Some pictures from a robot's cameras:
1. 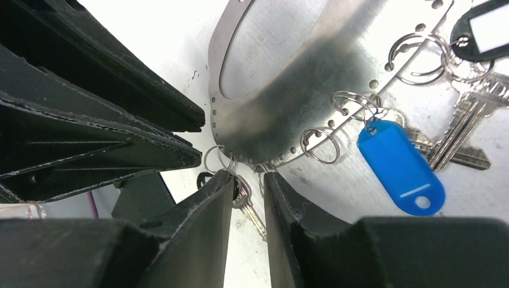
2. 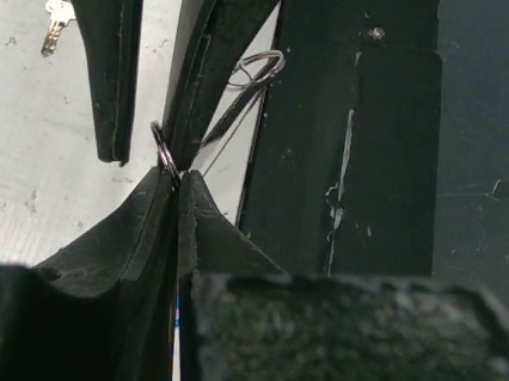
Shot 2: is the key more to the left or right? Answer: Left
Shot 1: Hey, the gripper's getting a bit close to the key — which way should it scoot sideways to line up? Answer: Right
